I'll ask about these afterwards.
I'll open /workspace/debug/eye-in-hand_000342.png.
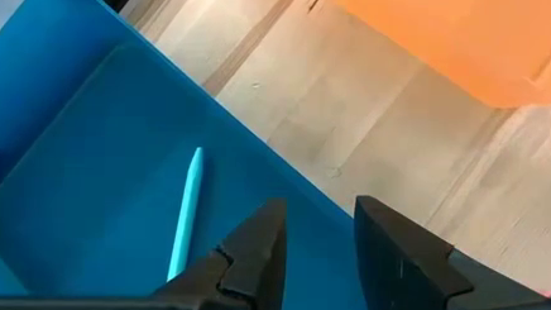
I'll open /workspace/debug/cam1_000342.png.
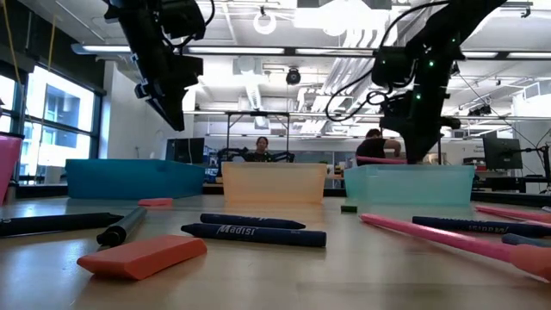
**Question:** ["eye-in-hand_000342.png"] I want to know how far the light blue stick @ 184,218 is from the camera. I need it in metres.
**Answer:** 0.245 metres.

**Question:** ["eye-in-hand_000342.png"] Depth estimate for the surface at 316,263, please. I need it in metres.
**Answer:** 0.232 metres.

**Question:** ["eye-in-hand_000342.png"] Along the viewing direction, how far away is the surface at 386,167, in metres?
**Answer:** 0.233 metres.

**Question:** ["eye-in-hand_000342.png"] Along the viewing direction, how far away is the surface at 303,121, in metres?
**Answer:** 0.246 metres.

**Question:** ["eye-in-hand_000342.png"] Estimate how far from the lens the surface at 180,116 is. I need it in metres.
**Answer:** 0.261 metres.

